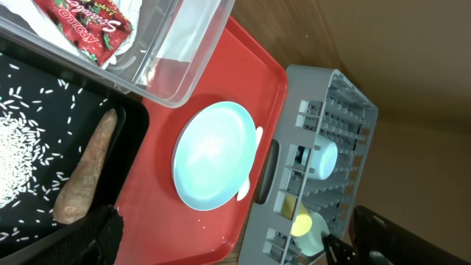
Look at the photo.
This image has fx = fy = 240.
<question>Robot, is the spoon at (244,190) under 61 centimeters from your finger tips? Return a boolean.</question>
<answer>true</answer>
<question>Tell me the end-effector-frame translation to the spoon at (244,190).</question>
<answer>right: 1.8 centimeters / down: 24.8 centimeters / forward: 31.8 centimeters</answer>
